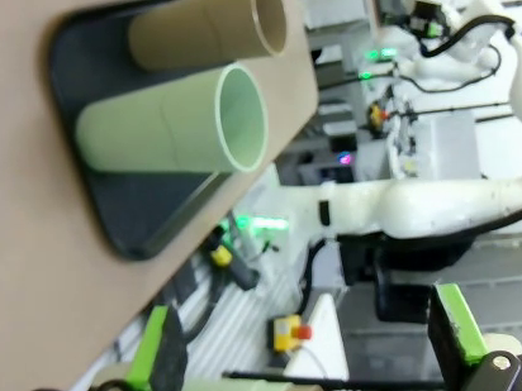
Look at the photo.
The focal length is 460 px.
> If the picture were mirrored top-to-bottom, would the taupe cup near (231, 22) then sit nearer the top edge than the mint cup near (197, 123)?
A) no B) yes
A) no
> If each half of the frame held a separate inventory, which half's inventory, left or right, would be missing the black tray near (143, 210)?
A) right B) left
A) right
